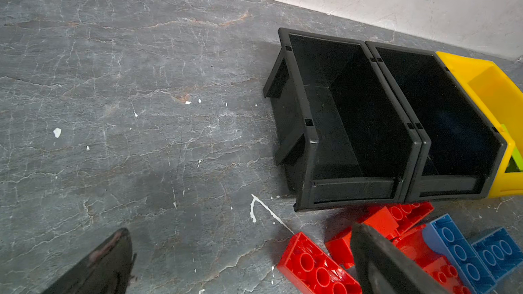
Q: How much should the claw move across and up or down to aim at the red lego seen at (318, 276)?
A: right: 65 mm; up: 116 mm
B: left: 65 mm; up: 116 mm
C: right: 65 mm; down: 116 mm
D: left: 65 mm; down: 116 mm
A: C
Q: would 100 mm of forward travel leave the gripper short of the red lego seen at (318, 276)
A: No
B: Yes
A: A
